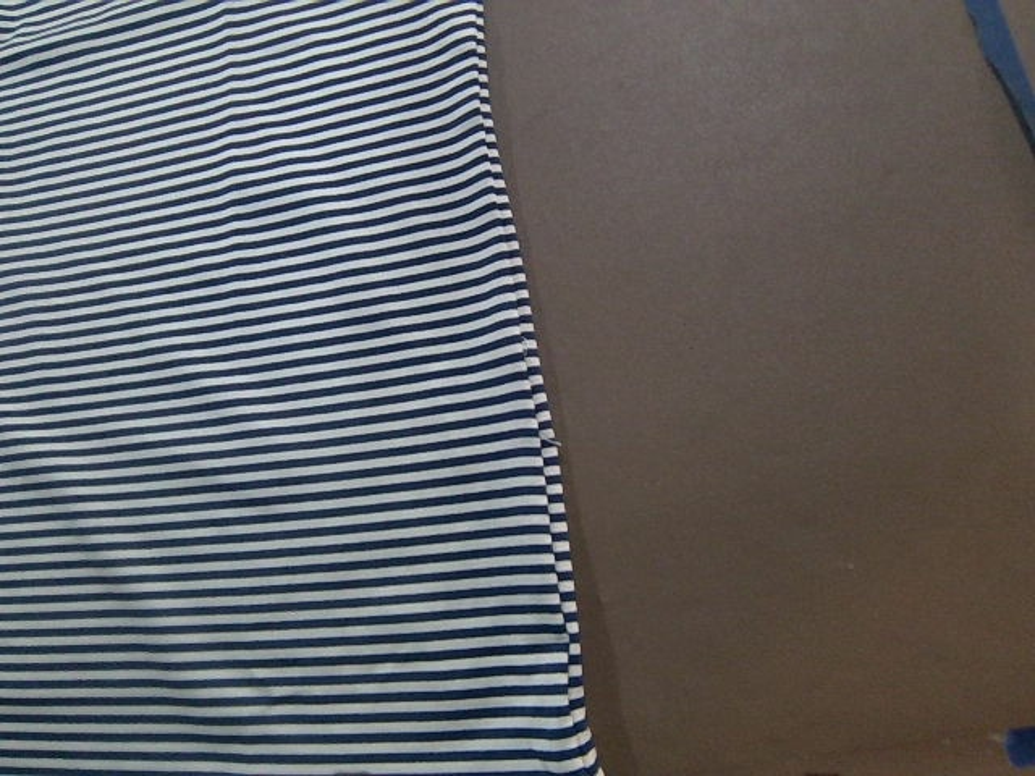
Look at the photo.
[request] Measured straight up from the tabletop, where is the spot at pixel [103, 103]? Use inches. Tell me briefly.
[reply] It's 0.0 inches up.
